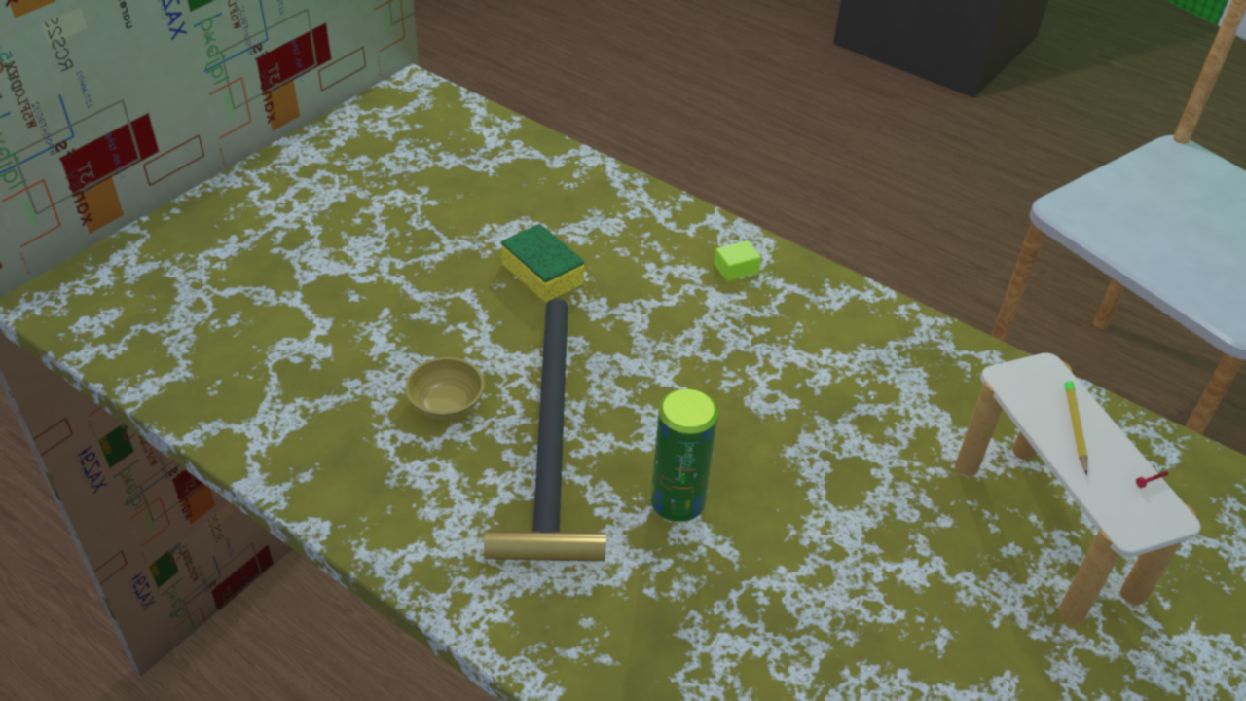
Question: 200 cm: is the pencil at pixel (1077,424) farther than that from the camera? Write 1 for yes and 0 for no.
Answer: 0

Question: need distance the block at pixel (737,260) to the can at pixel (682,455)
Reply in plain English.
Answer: The can at pixel (682,455) lies at a distance from the block at pixel (737,260) of about 38 cm.

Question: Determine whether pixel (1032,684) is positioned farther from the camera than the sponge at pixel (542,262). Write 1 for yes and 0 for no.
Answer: 0

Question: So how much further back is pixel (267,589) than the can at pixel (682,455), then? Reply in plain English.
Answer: Pixel (267,589) sits deeper in the scene than the can at pixel (682,455), by 88 cm.

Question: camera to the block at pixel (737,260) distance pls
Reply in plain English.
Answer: From the lens, the block at pixel (737,260) is about 137 cm away.

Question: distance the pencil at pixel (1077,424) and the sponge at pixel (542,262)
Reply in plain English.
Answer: The direct distance between the pencil at pixel (1077,424) and the sponge at pixel (542,262) works out to 59 cm.

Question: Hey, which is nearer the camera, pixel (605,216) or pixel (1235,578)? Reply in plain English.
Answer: Comparing pixel (605,216) and pixel (1235,578), the smaller distance from the camera belongs to pixel (1235,578).

